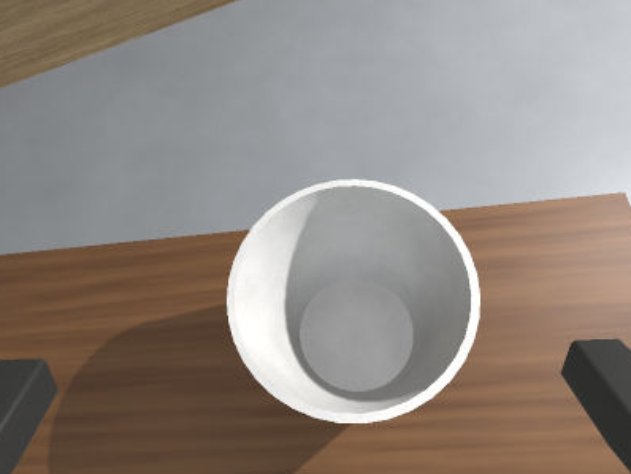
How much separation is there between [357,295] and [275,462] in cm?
9.0

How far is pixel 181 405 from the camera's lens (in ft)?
0.769

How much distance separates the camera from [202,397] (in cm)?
23.5

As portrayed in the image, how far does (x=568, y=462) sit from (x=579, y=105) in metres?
0.200

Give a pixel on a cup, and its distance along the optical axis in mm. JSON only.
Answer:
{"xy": [354, 301], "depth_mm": 242}

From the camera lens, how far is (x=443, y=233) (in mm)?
174

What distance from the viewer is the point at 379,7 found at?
0.335 metres

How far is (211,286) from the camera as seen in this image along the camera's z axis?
25.9cm

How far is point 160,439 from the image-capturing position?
229 mm

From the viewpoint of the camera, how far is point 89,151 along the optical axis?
0.311 meters

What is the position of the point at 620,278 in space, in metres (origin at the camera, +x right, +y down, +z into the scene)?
(0.153, 0.021, 0.236)

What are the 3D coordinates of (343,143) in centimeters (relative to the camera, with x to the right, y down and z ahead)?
(1.7, -6.0, 28.9)

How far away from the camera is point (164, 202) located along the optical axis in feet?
0.941
